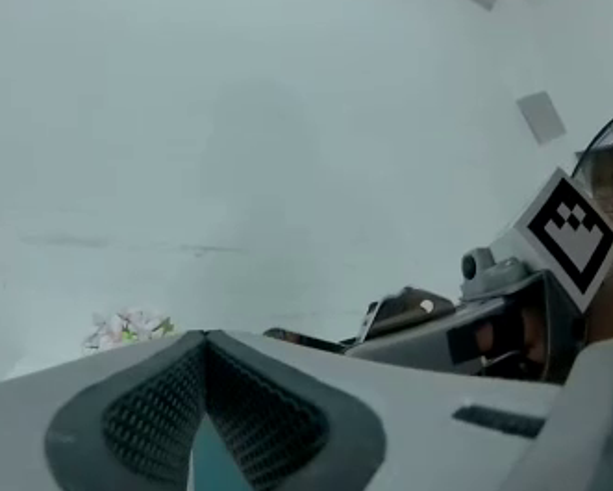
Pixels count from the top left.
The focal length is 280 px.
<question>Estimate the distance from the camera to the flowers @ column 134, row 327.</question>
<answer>It's 40.9 centimeters away.</answer>
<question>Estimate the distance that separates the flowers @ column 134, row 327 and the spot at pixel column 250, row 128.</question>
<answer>I get 48.6 centimeters.</answer>
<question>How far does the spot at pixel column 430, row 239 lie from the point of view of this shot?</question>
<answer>About 85.8 centimeters.</answer>
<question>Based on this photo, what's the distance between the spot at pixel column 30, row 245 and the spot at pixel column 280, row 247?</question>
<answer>About 56.6 centimeters apart.</answer>
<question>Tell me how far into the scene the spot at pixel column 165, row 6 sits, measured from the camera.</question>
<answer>It's 48.4 centimeters away.</answer>
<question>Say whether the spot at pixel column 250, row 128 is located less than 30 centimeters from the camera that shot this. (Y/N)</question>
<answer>N</answer>
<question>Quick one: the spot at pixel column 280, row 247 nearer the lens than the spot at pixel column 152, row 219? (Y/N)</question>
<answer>N</answer>
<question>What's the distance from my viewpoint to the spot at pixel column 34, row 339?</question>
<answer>Around 42.1 centimeters.</answer>
